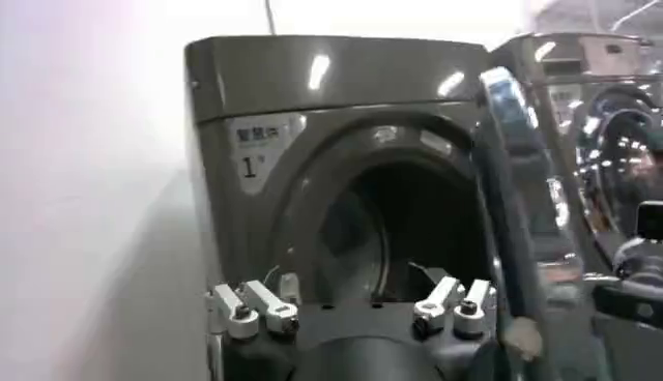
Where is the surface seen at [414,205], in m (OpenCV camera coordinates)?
(0.180, 0.023, 0.746)

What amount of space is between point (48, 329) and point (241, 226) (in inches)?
44.63

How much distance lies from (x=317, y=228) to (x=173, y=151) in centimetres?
111.5

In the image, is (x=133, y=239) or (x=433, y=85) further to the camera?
(x=133, y=239)

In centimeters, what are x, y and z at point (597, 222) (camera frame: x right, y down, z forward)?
(70.1, 7.2, 89.7)

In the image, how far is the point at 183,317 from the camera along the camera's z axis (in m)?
1.38

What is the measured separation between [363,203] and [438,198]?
0.534 feet

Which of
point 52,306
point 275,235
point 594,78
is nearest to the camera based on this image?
point 275,235

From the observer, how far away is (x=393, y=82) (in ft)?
2.26

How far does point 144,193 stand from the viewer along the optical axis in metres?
1.41

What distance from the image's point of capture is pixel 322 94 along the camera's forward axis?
0.64 m

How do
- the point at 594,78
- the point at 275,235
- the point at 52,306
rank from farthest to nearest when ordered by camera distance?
the point at 52,306 > the point at 594,78 > the point at 275,235

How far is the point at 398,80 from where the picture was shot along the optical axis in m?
0.69

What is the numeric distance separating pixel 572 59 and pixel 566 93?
9.9 centimetres

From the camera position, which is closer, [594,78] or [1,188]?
[594,78]

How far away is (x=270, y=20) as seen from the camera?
1.80m

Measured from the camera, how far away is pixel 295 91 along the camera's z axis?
0.62 meters

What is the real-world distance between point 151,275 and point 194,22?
3.874 ft

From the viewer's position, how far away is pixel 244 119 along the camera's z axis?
1.955 feet

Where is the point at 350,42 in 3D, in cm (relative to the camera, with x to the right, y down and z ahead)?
(3.6, -29.8, 66.8)

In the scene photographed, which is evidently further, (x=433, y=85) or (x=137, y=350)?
(x=137, y=350)

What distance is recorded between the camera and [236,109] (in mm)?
596

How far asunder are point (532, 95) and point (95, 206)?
1.54 metres
